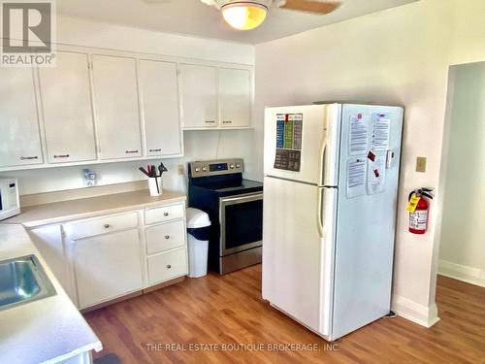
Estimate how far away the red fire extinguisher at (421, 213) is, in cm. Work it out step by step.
Edges: (422, 187), (414, 234)
True size ≈ 34.7 cm
Apparent size = sqrt((422 - 414)^2 + (234 - 187)^2) = 48 px
Focal length ≈ 340 px
Depth = focal length * true size / apparent size = 340 * 34.7 / 48 = 245.8 cm
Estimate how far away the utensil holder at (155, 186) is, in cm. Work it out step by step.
Edges: (154, 177), (154, 196)
True size ≈ 18.2 cm
Apparent size = 196 - 177 = 19 px
Depth = focal length * true size / apparent size = 340 * 18.2 / 19 = 325.7 cm
